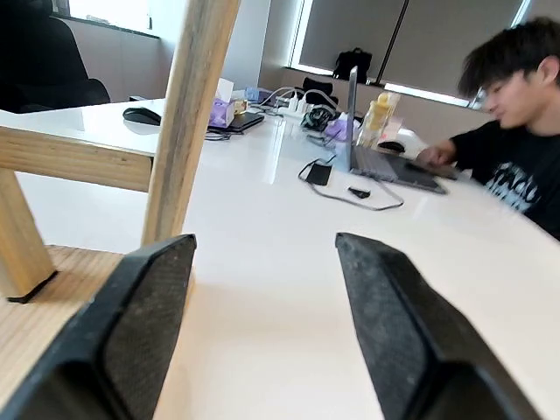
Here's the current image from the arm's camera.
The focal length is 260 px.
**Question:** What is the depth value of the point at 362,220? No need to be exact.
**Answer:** 17 inches.

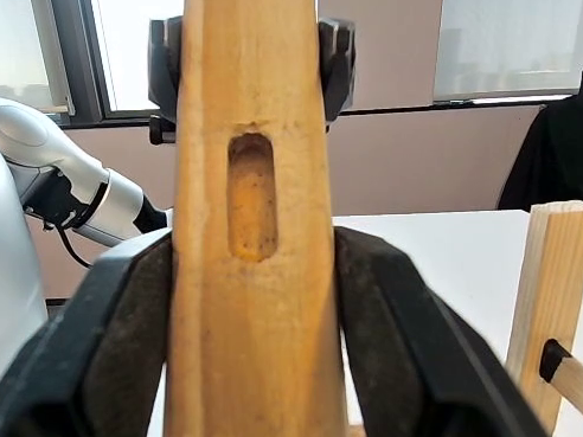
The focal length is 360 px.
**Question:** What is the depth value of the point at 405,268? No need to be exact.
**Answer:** 3 inches.

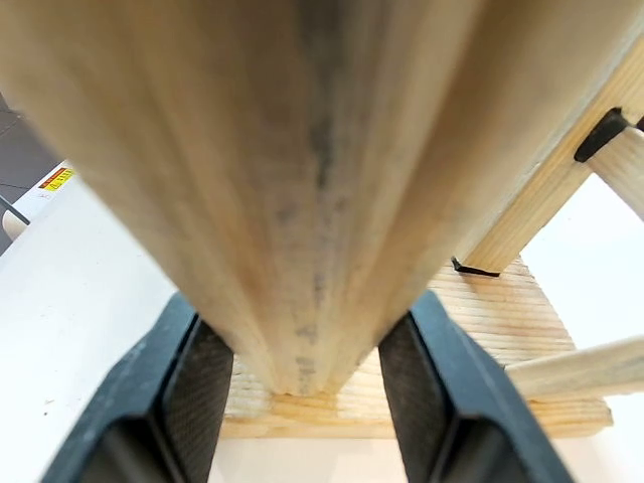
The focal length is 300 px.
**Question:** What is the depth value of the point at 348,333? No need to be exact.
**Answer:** 3 inches.

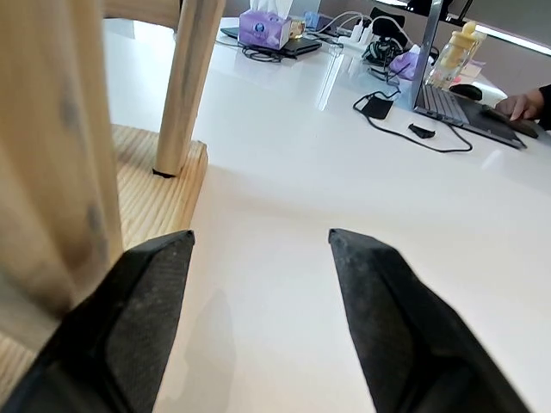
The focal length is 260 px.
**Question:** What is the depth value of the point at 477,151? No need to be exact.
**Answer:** 17 inches.

